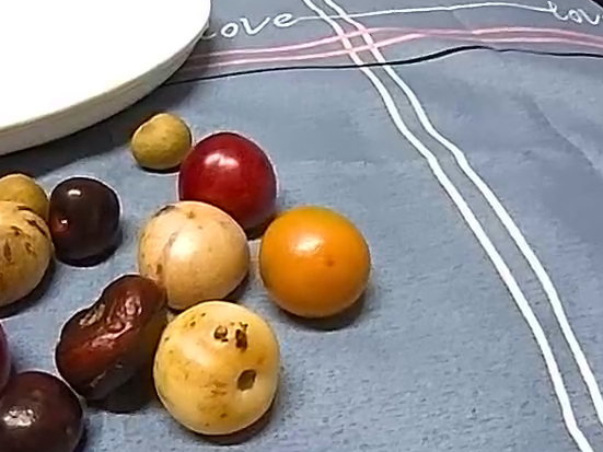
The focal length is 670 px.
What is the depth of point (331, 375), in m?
0.213
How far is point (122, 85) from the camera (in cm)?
30.6
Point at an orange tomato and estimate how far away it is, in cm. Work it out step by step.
Pixel: (310, 251)
Edge pixels: (258, 262), (370, 262)
Apparent size = 370 - 258 = 112 px
Actual size ≈ 3.7 cm
Depth = focal length · actual size / apparent size = 670 · 3.7 / 112 = 22.1 cm
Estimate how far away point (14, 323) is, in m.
0.243
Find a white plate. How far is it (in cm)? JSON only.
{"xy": [19, 58], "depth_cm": 40.9}
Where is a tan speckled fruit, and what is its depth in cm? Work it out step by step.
Pixel: (219, 364)
Edge pixels: (201, 432), (233, 305)
Apparent size = √((233 - 201)² + (432 - 305)²) = 131 px
Actual size ≈ 3.7 cm
Depth = focal length · actual size / apparent size = 670 · 3.7 / 131 = 18.9 cm
